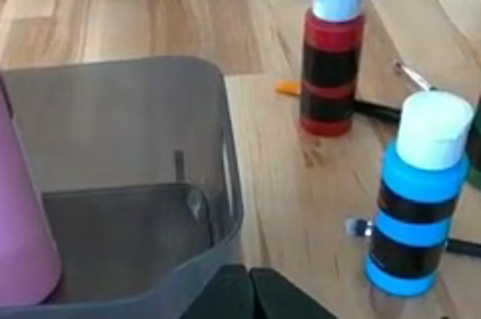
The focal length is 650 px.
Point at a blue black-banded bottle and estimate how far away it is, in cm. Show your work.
Pixel: (424, 158)
Edge pixels: (382, 182), (455, 204)
Span in pixels = √((455 - 382)² + (204 - 182)²) = 76 px
Actual span ≈ 3.1 cm
Depth = focal length × actual span / span in pixels = 650 × 3.1 / 76 = 26.5 cm
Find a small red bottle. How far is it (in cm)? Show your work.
Pixel: (336, 20)
Edge pixels: (303, 47), (359, 52)
Span in pixels = √((359 - 303)² + (52 - 47)²) = 56 px
Actual span ≈ 3.1 cm
Depth = focal length × actual span / span in pixels = 650 × 3.1 / 56 = 36.0 cm
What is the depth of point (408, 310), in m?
0.303
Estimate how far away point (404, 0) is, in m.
0.520
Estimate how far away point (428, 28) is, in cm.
48.6
